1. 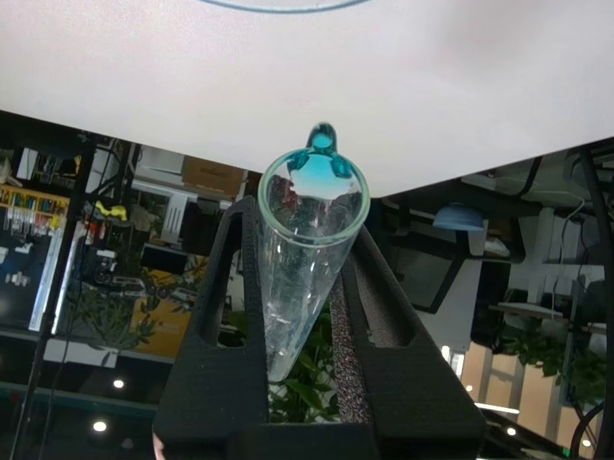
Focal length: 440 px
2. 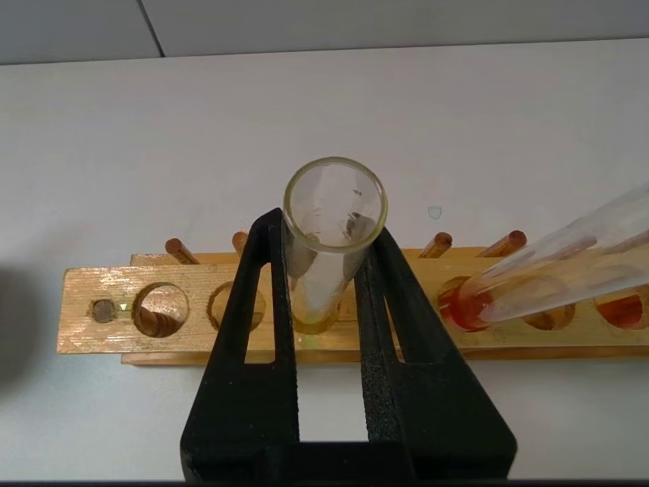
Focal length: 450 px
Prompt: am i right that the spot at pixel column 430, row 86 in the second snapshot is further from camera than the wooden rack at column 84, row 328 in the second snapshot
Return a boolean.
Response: true

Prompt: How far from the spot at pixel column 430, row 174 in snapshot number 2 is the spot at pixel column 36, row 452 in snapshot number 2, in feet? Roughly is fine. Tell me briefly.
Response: Roughly 1 foot in a straight line.

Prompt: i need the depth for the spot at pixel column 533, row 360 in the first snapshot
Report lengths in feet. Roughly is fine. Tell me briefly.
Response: Roughly 10 feet from the viewpoint.

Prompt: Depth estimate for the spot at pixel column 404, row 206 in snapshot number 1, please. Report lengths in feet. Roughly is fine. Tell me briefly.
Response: I'd say 7 feet.

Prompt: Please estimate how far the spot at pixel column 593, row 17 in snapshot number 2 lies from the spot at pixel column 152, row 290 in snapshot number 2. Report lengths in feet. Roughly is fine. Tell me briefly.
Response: Roughly 1 foot.

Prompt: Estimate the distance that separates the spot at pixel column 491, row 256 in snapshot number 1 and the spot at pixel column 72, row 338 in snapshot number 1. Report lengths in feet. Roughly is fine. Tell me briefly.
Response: I'd say 10 feet.

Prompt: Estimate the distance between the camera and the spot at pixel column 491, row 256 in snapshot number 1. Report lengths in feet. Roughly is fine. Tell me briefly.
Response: 8 feet or so.

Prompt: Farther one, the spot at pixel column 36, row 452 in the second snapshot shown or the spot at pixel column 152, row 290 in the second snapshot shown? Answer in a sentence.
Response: The spot at pixel column 36, row 452 in the second snapshot shown sits farther back.

